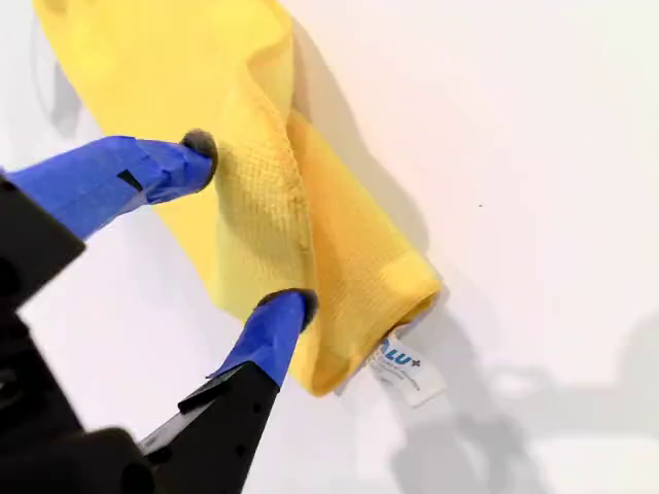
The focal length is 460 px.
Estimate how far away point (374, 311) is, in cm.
17.8
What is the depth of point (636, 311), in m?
0.151
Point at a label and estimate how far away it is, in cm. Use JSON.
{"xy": [405, 368], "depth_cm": 19.0}
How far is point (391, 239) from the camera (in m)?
0.178
